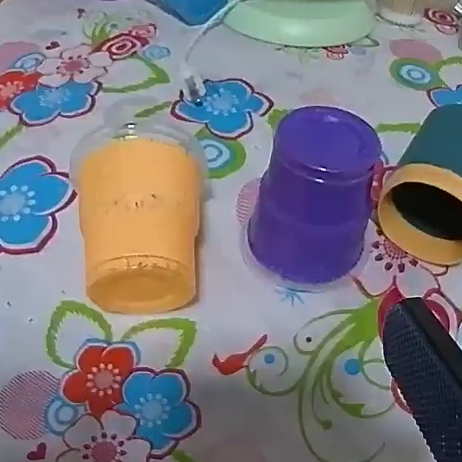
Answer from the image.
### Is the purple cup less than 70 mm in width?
Yes

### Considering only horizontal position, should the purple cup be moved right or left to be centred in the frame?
left

